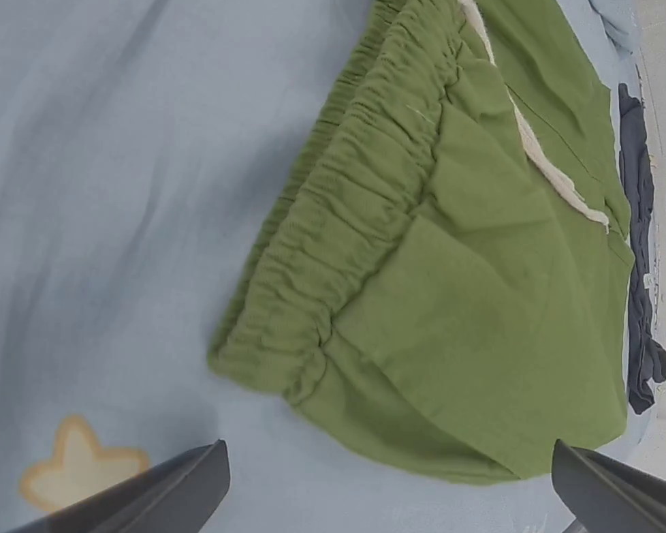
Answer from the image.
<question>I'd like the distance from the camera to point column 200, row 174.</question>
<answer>10.0 centimetres</answer>
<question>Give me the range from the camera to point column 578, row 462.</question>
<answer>6.8 centimetres</answer>
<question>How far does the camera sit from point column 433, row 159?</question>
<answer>10.4 centimetres</answer>
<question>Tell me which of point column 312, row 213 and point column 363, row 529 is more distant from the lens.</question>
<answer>point column 363, row 529</answer>
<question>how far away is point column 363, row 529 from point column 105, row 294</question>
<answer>12.7 centimetres</answer>
